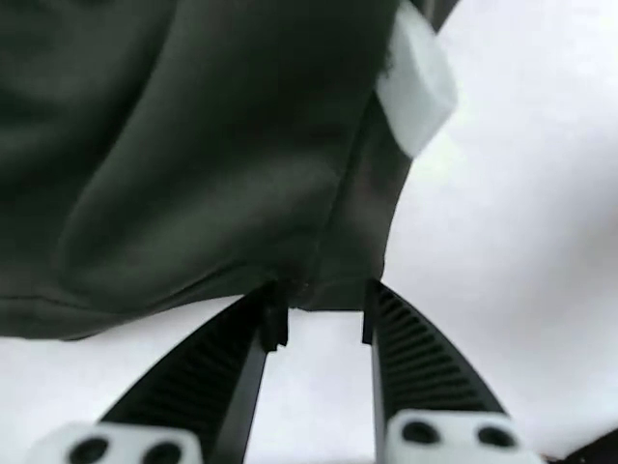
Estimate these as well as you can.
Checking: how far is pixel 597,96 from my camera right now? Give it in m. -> Roughly 0.119 meters.
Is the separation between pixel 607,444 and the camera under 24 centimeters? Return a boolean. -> True
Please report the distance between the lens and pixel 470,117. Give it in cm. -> The camera is 12.2 centimeters from pixel 470,117.
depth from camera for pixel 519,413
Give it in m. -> Estimated at 0.167 meters.
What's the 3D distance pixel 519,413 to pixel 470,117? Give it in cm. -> Around 11.6 centimeters.
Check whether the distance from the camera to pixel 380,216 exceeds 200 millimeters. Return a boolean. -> False
